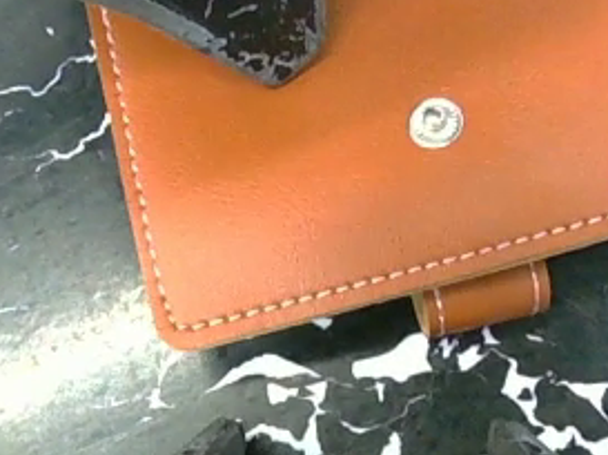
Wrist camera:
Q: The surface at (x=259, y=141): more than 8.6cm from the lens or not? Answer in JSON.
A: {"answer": true}
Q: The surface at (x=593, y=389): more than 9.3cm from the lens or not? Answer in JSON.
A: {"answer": true}
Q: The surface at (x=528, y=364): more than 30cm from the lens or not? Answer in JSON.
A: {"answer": false}
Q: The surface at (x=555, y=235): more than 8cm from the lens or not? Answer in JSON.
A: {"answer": true}
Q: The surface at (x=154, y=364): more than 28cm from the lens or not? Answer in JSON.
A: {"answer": false}
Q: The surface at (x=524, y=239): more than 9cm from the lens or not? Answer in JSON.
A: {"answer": true}
